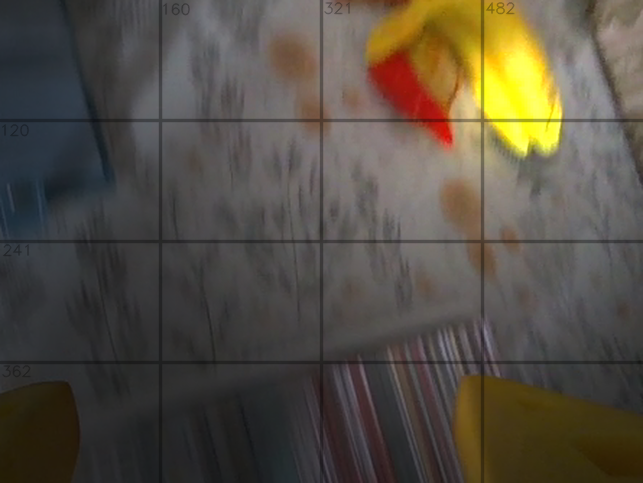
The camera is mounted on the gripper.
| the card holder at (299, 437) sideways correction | Right 1.8 cm. |
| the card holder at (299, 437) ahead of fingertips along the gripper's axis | 11.8 cm. |
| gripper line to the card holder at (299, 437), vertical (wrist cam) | Down 14.2 cm. |
